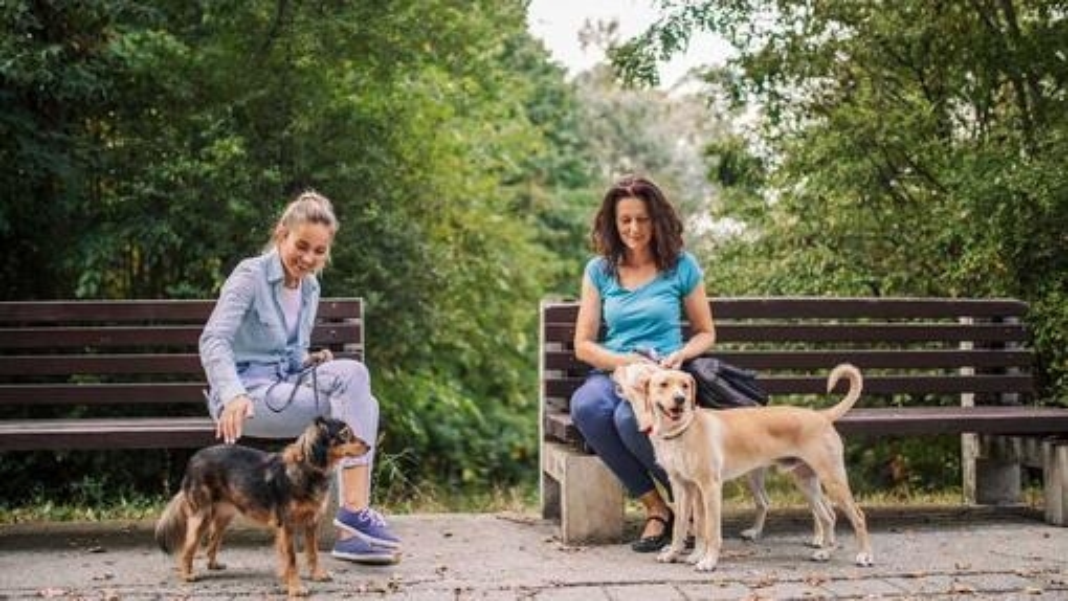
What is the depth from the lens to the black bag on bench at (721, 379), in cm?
552.7
